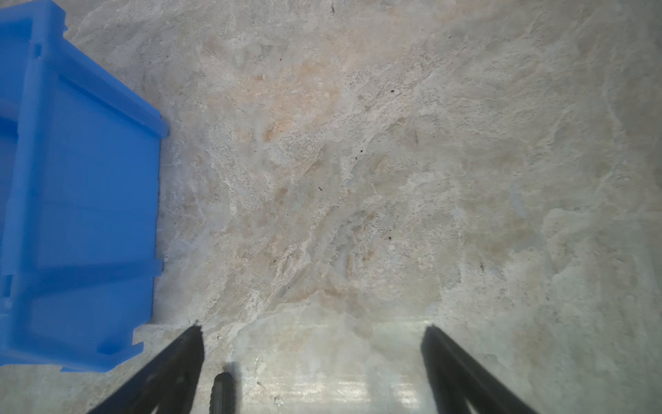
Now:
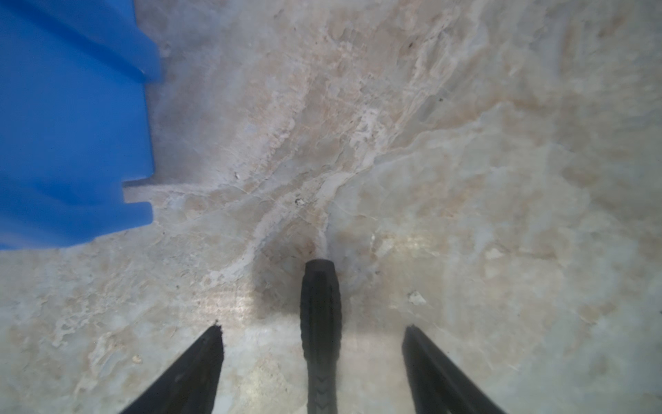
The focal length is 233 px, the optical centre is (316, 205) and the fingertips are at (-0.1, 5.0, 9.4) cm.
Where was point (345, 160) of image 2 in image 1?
[242, 316]
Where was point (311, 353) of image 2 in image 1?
out of view
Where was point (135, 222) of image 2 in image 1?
[133, 354]
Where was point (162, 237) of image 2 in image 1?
[150, 353]
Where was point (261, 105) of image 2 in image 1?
[205, 286]
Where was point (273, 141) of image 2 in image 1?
[209, 304]
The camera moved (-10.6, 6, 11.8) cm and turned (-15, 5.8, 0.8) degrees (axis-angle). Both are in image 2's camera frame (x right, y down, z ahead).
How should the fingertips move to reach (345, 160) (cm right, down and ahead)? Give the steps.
Match in image 1: (242, 316)
Lens distortion: small
Corrected for the turn = (242, 316) rotated by (15, -5.8, -0.8) degrees = (224, 252)
Parallax in x = 224 - 345 = -121 px
Pixels from centre = 224 - 316 = -92 px
Depth = (focal length * move right - pixels from centre * move ahead) / parallax = (233 * (-10.6) - (-92) * 11.8) / (-121) = (-2469.8 - (-1085.6)) / (-121) = -1384.2 / (-121) = 11.4 cm
Right of the camera = (x - centre x) * depth / focal length = (345 - 316) * 11.4 / 233 = 1.4 cm
Down from the camera = (y - centre y) * depth / focal length = (160 - 205) * 11.4 / 233 = -2.2 cm
From the fingertips = (right, down, depth) - fingertips = (1.4, -2.2, 11.4) - (-0.1, 5.0, 9.4) = (1.5, -7.2, 2.0) cm
Between the fingers? no
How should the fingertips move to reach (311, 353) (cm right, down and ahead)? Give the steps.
Match in image 1: out of view, so can't triangulate
Depth by eye ≈ 10.8 cm
Right of the camera ≈ -0.2 cm
Down from the camera ≈ 6.4 cm
From the fingertips = (right, down, depth) - fingertips = (-0.2, 6.4, 10.8) - (-0.1, 5.0, 9.4) = (-0.1, 1.4, 1.4) cm
Between the fingers? no
